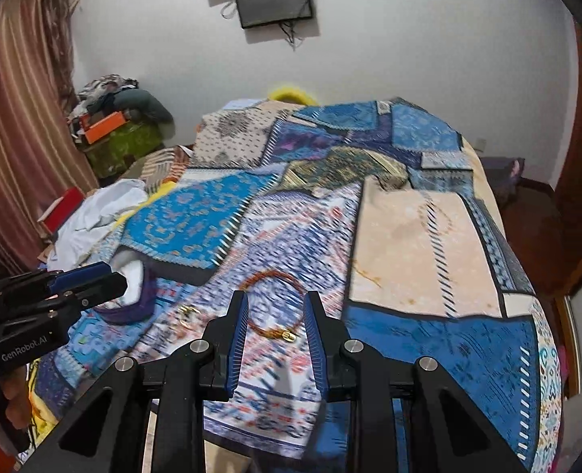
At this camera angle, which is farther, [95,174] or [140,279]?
[95,174]

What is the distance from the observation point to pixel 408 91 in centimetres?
113.9

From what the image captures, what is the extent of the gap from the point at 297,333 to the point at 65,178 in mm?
1982

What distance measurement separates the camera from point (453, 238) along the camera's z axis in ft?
0.85

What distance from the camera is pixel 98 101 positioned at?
107.2cm

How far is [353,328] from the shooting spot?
0.589 ft

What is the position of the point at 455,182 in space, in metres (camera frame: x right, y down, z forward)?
(0.353, -0.114, 0.438)

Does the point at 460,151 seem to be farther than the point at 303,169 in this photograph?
Yes

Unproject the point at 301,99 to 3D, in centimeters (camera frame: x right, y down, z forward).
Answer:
(7.5, -80.2, 131.1)

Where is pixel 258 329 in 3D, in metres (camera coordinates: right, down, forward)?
(-0.025, 0.074, 0.188)

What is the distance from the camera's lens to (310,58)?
113.4 centimetres

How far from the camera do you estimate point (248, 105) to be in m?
0.71

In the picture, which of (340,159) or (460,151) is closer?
(340,159)

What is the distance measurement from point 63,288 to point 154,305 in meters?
0.14

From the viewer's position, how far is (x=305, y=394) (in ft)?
0.47

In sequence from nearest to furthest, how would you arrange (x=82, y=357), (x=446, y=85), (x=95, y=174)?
(x=82, y=357) < (x=446, y=85) < (x=95, y=174)

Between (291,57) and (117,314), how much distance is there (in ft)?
4.77

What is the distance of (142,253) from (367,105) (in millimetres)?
766

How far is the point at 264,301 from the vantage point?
0.20m

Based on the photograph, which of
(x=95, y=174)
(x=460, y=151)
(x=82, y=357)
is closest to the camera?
(x=82, y=357)

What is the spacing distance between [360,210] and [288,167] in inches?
9.56

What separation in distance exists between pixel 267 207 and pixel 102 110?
62.13 inches

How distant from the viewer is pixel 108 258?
1.157 feet
